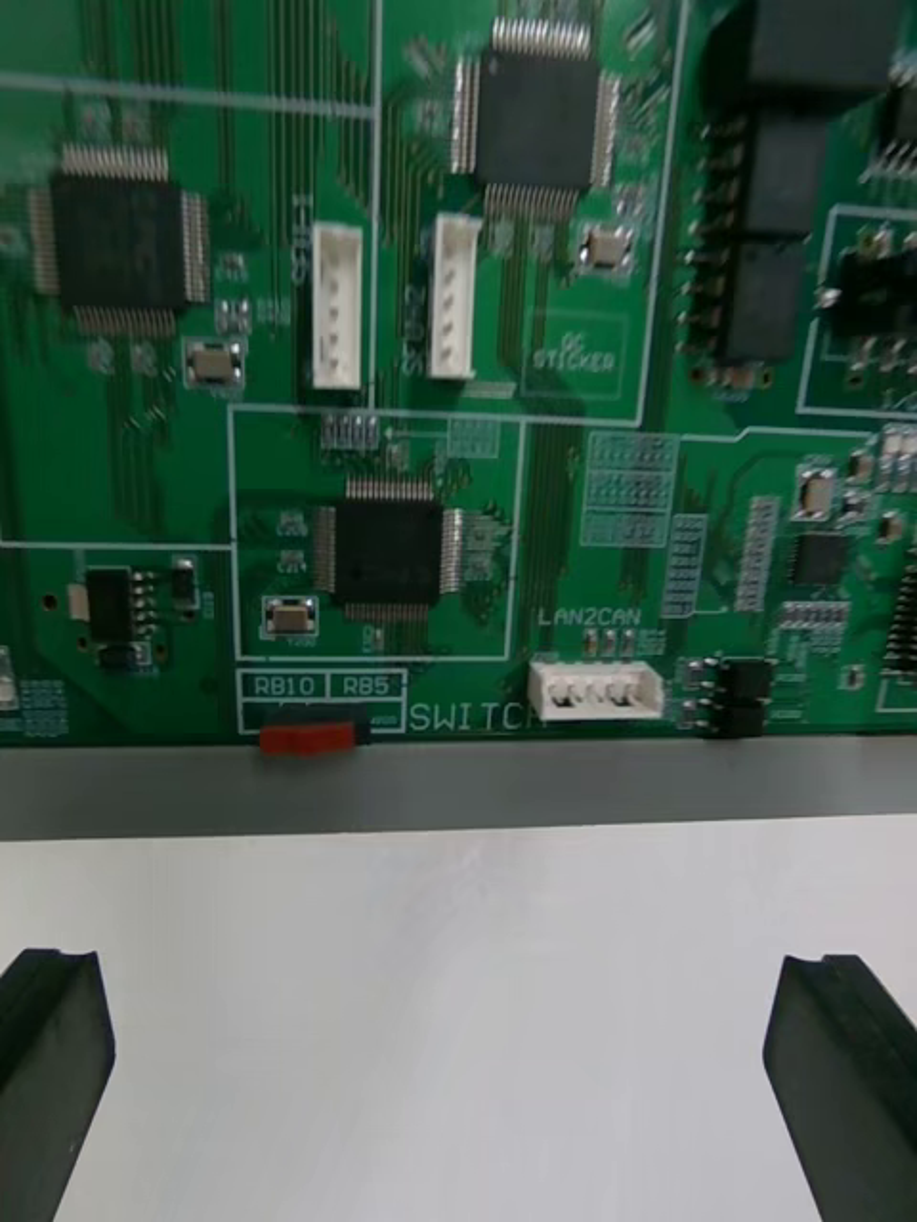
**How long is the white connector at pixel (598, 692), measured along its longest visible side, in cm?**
1.4 cm

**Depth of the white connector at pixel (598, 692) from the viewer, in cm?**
7.6 cm

